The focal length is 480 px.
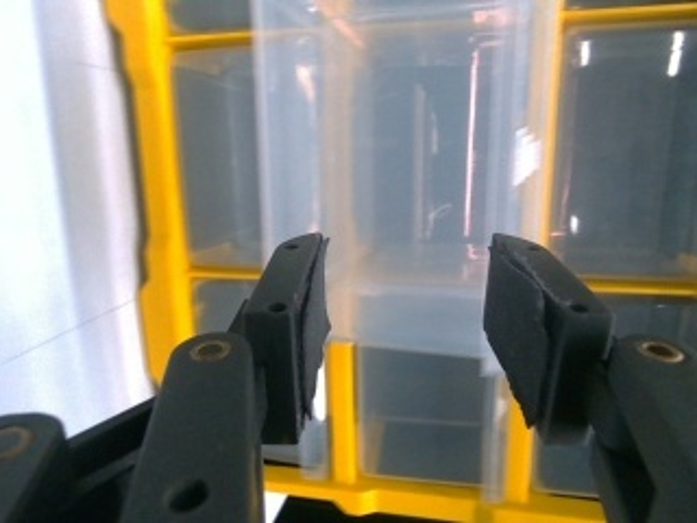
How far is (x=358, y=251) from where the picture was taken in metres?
0.247

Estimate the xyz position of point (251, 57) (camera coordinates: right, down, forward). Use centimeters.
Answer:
(-4.7, -10.0, 23.5)

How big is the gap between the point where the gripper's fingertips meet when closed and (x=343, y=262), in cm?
13.3

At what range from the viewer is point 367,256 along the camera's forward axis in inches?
9.73

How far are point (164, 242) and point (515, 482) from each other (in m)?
0.223

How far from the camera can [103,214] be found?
0.241m

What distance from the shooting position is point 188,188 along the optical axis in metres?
0.259

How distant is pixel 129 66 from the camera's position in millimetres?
239

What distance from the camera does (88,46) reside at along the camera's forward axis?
22.9 cm

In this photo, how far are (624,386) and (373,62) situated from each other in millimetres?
198

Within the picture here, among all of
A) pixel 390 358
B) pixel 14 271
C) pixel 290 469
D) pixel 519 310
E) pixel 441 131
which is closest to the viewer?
pixel 519 310

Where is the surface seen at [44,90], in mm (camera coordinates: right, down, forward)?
(-129, -73, 206)

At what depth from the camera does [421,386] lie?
26.0 cm

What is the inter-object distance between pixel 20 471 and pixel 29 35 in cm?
20.9

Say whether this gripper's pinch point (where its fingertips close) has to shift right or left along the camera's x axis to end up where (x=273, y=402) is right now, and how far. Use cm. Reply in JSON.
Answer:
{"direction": "left", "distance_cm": 2.6}

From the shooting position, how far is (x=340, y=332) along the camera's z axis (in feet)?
0.823

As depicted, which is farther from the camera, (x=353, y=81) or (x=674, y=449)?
(x=353, y=81)

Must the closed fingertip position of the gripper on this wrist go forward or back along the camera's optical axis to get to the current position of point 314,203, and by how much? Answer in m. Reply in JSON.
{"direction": "forward", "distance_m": 0.121}

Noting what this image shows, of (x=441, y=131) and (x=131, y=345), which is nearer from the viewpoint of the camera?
(x=441, y=131)

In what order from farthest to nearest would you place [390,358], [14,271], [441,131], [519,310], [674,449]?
1. [390,358]
2. [441,131]
3. [14,271]
4. [519,310]
5. [674,449]

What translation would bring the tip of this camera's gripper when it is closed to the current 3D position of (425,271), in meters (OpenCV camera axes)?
(0.026, -0.001, 0.130)

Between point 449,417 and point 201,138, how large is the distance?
201mm

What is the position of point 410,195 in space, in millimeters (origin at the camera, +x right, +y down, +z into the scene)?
(31, -33, 237)

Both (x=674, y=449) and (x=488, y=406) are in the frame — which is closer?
(x=674, y=449)

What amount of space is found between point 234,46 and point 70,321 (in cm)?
15.2

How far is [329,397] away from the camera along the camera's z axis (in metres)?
0.260

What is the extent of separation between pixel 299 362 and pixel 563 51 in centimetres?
20.4
